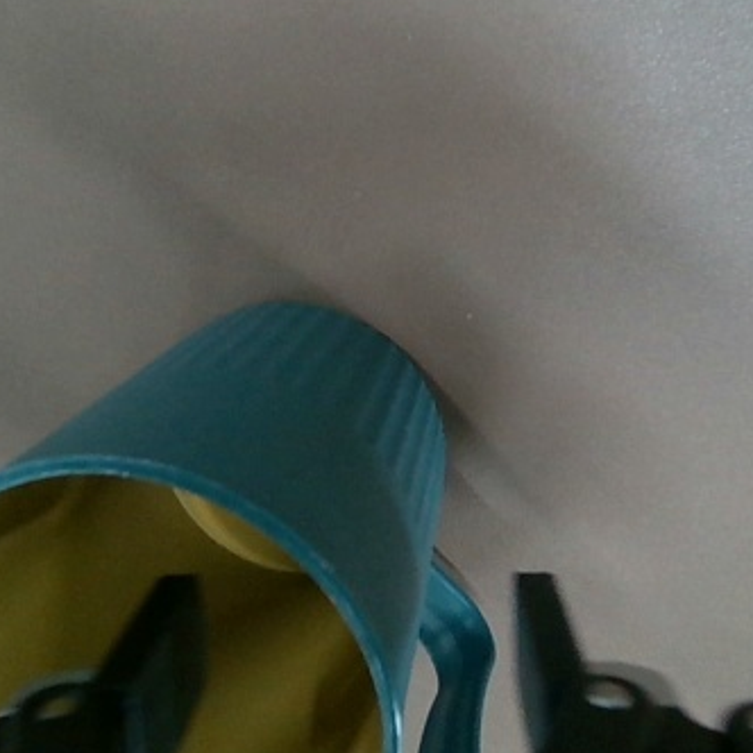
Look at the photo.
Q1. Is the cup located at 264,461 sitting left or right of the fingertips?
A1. left

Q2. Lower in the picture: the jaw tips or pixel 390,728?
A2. pixel 390,728

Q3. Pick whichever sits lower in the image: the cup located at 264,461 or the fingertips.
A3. the fingertips

